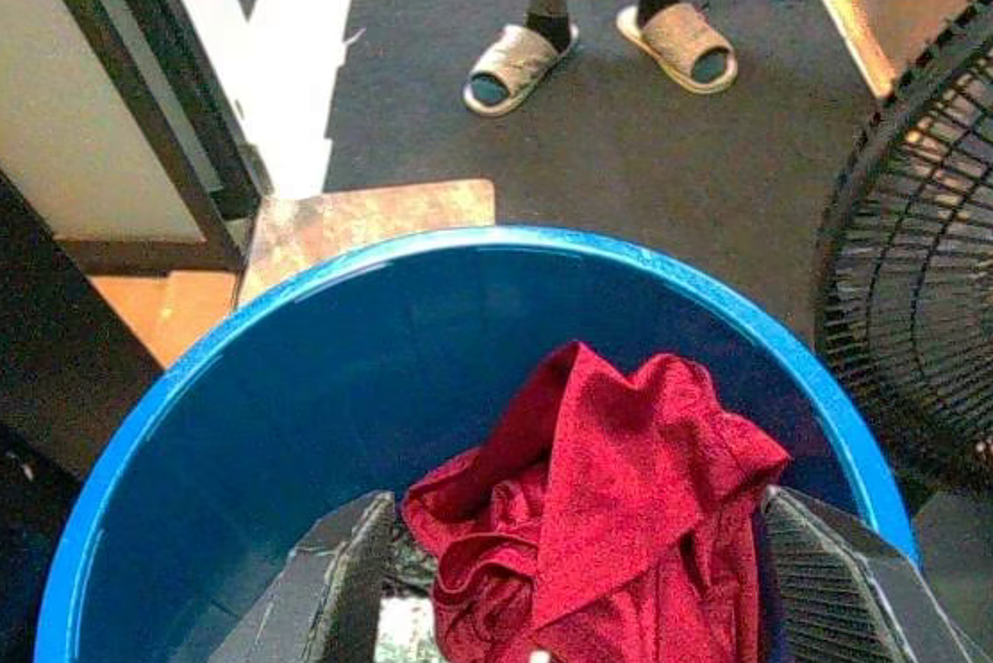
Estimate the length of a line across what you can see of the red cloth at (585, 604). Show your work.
Actual size ≈ 15.0 cm
Edges: (436, 584), (758, 628)
Apparent size = √((758 - 436)² + (628 - 584)²) = 325 px
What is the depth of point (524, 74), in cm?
122.9
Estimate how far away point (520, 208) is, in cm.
111.9
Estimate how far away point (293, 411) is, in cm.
37.0
